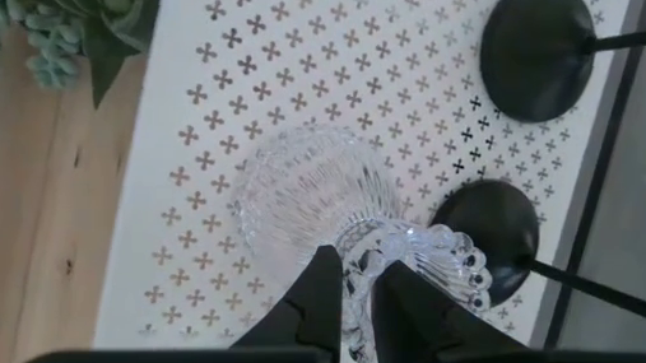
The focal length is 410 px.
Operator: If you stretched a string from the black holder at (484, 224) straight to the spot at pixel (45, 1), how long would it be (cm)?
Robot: 23.9 cm.
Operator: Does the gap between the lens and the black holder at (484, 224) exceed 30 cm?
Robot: No.
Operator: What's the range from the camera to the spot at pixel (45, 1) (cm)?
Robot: 20.5 cm.
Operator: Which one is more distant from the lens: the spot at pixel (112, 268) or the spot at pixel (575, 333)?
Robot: The spot at pixel (575, 333).
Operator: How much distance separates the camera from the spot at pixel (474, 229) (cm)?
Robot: 19.4 cm.
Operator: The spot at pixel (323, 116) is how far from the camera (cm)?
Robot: 17.8 cm.
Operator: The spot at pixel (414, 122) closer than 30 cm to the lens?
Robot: Yes.
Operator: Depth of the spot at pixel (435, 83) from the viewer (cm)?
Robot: 19.6 cm.
